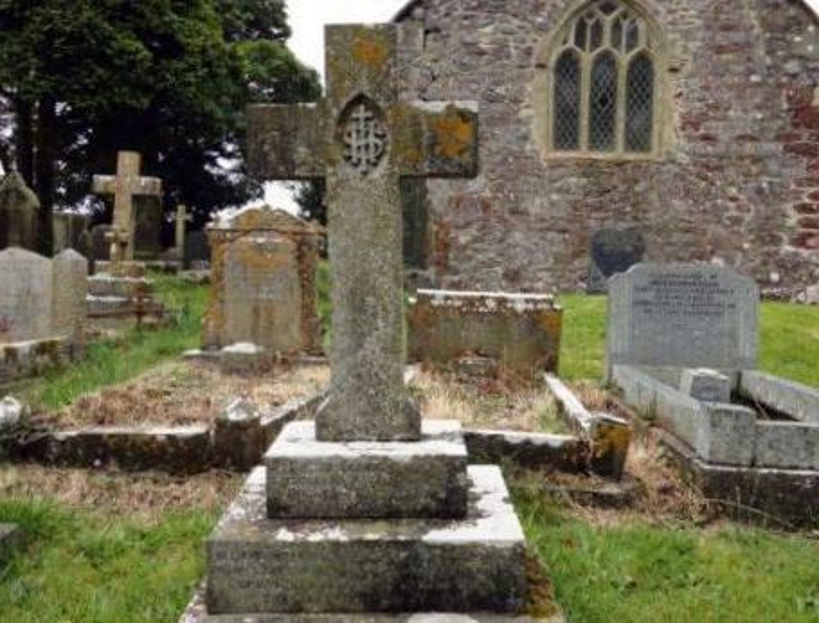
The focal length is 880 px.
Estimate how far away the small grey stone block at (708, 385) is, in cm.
657.0
